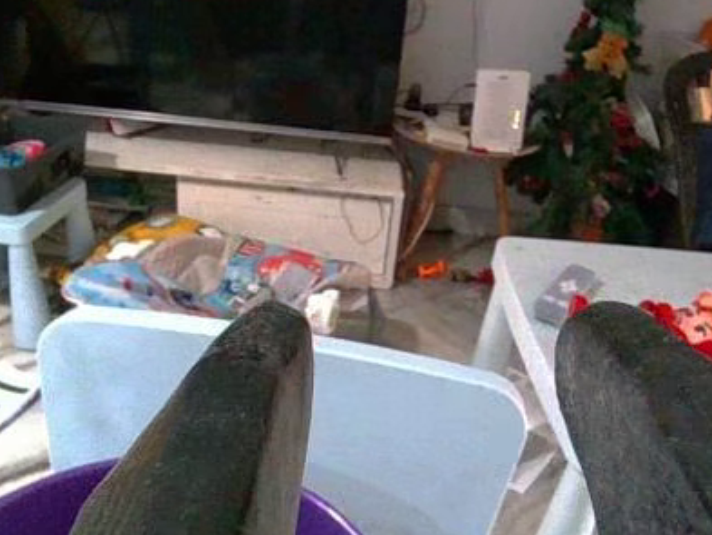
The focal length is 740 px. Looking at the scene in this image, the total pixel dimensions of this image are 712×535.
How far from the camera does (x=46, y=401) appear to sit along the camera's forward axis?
572 mm

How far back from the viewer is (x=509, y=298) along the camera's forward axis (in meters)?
1.036

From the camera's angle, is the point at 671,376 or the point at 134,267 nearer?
the point at 671,376

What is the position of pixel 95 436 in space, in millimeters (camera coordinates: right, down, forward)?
(-203, 131, 575)

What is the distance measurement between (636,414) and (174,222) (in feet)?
5.731

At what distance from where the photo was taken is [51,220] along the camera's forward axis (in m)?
1.554

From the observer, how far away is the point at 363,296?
4.978ft

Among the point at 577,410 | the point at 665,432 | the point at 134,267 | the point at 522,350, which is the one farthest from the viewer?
the point at 134,267

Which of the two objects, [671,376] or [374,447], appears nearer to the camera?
[671,376]

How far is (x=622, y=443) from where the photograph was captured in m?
0.078

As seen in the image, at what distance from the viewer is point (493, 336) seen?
1.193 metres

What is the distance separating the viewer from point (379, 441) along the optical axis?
548 millimetres

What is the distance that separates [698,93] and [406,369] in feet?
4.290

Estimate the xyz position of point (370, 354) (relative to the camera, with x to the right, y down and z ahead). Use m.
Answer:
(0.011, 0.064, 0.540)

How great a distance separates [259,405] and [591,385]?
4.3 cm

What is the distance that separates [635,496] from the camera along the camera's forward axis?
7.4cm

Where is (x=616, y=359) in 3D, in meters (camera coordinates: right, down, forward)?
(0.030, 0.011, 0.083)

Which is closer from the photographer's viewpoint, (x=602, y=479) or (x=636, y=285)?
(x=602, y=479)

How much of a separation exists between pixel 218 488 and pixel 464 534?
0.540m

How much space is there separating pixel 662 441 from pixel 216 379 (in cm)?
4.4

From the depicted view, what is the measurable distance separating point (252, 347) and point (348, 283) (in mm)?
1415

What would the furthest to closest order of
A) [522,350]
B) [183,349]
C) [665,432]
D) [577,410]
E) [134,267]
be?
[134,267], [522,350], [183,349], [577,410], [665,432]

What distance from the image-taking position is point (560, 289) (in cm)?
100.0
